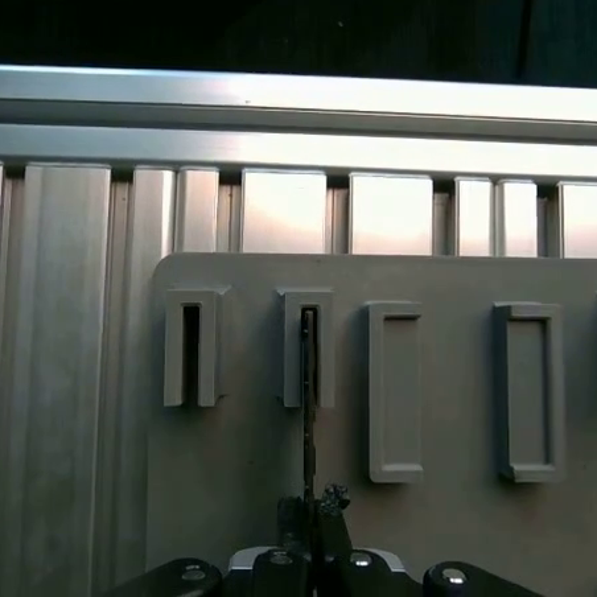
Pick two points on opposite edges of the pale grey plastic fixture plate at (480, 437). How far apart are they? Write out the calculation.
Actual size ≈ 10.8 cm
Opposite edges: (417, 571), (422, 258)
Size in the image = √((422 − 417)² + (571 − 258)²) = 313 px
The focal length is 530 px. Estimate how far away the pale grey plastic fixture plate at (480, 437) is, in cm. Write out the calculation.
Distance from the camera = focal length × actual size / size in the image = 530 × 10.8 / 313 = 18.3 cm
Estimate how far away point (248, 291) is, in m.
0.18
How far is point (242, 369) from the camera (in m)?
0.18
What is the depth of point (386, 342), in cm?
17.3
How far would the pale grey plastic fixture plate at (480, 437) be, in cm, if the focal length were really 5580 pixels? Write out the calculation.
Distance from the camera = focal length × actual size / size in the image = 5580 × 10.8 / 313 = 192.5 cm
